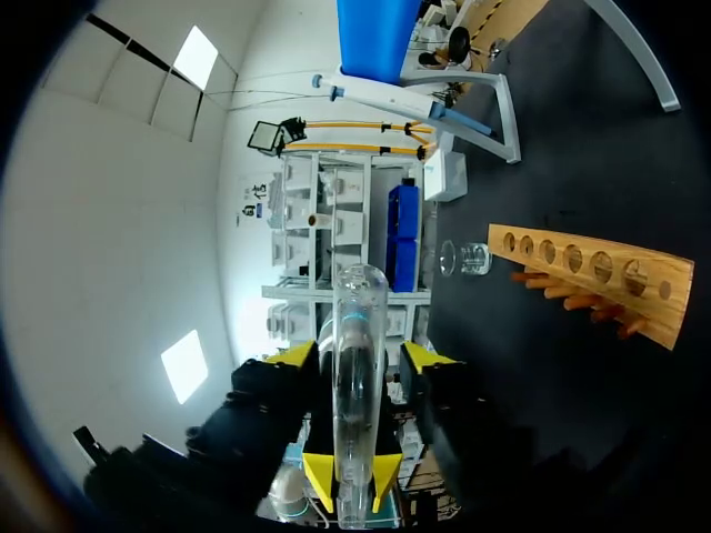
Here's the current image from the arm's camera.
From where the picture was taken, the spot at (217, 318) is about 2354 millimetres away.
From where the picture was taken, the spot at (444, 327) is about 591 millimetres away.
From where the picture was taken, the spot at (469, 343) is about 438 millimetres away.
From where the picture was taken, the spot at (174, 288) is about 1645 millimetres away.
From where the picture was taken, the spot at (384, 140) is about 2146 millimetres away.
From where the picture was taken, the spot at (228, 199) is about 2275 millimetres away.
